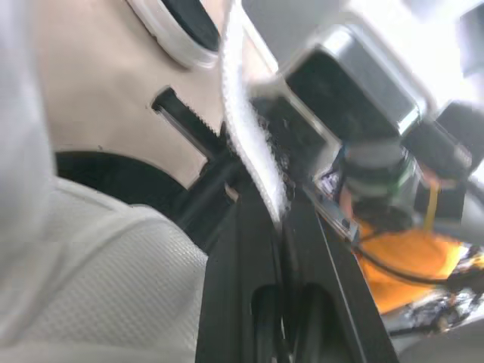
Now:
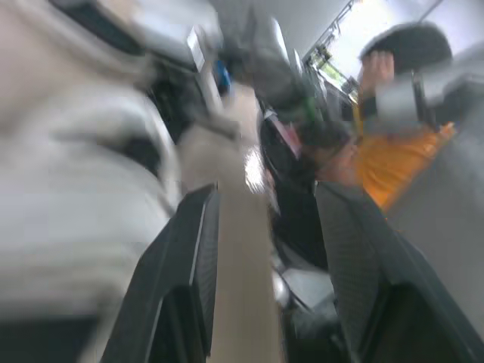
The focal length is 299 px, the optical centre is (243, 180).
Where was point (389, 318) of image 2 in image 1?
on the gripper
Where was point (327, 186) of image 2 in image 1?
on the gripper
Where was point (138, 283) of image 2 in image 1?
on the gripper
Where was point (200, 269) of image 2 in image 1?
on the gripper
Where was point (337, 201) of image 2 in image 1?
on the gripper
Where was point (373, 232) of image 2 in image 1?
on the gripper
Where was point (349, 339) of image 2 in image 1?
on the gripper
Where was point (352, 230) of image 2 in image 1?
on the gripper
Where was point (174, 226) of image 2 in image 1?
on the gripper
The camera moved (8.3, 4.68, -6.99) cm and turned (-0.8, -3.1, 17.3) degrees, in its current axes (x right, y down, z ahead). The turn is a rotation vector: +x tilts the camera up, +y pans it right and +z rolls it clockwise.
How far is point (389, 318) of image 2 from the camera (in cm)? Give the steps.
Match in image 1: it moves with the camera, so can't triangulate
Depth ~ 6.0 cm
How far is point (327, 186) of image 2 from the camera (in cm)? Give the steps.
Match in image 1: it moves with the camera, so can't triangulate
Depth ~ 9.2 cm
